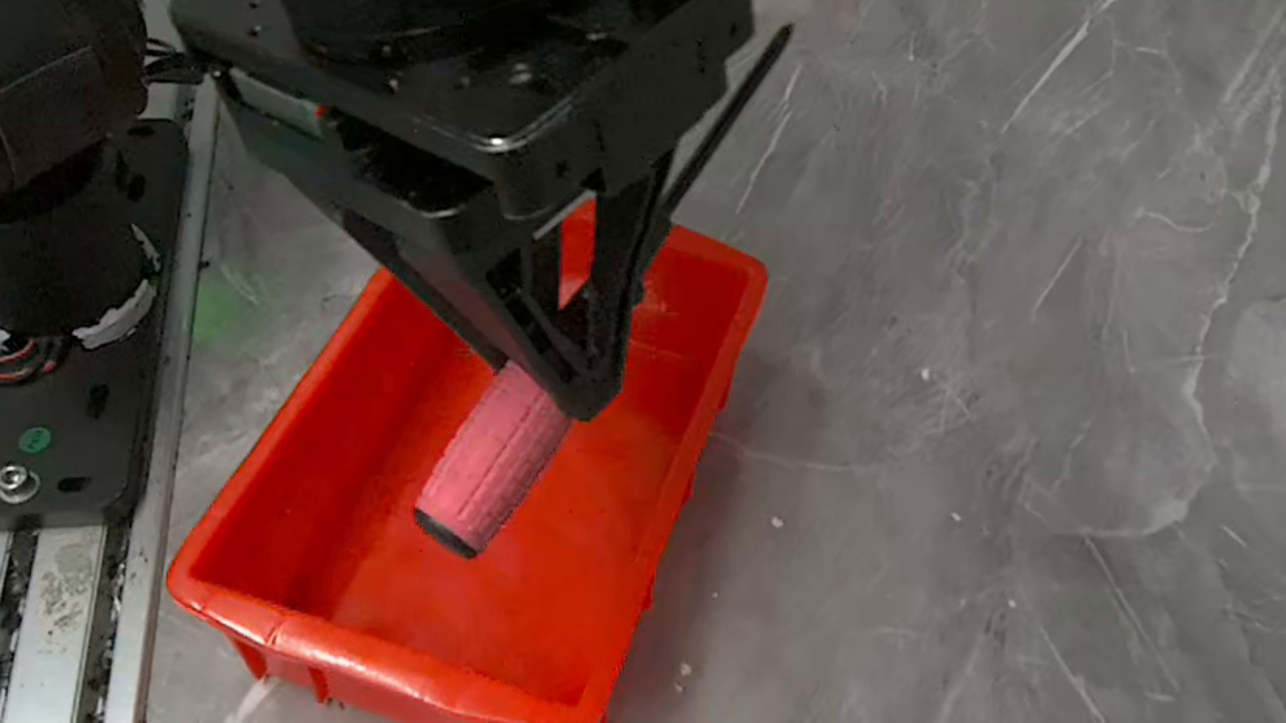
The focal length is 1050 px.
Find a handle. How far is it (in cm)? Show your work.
Pixel: (495, 459)
Opposite edges: (437, 538), (543, 392)
Size in pixels = √((543 - 437)² + (538 - 392)²) = 180 px
Physical size ≈ 4.5 cm
Depth = focal length × physical size / size in pixels = 1050 × 4.5 / 180 = 26.2 cm
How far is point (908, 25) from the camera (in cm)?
65.3
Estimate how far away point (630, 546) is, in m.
0.406
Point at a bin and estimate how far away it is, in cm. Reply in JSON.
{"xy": [429, 608], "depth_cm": 38.1}
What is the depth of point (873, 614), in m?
0.409
